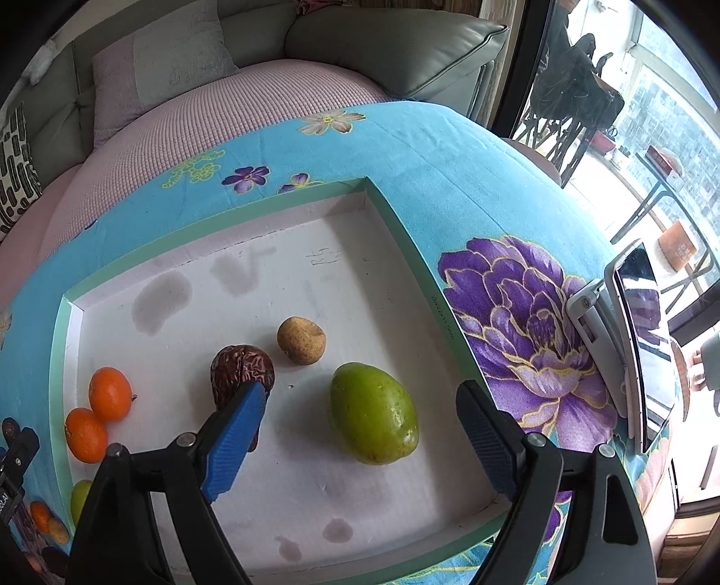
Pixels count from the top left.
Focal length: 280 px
[request] A bar sliding in from the left side of the image would reach which one last, the wrinkled brown date or the green fruit at (x=373, y=414)?
(1) the green fruit (2) the wrinkled brown date
[reply] 1
[request] If you reflected this image in a mirror held along its side edge, would the reflection show the green fruit at (x=373, y=414) to the right or left of the wrinkled brown date?
(1) right (2) left
[reply] 2
